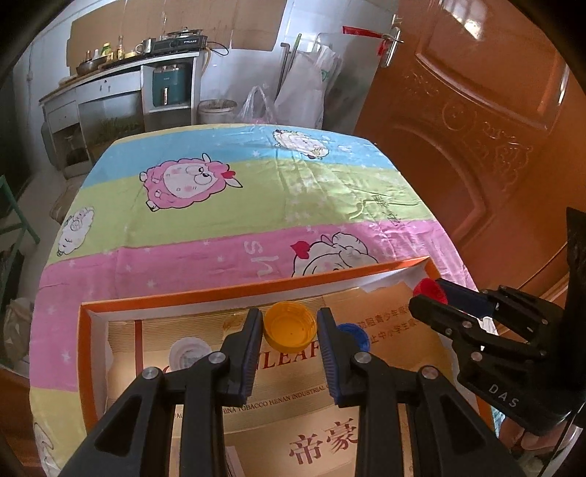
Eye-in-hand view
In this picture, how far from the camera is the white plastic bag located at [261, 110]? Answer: 91.9 centimeters
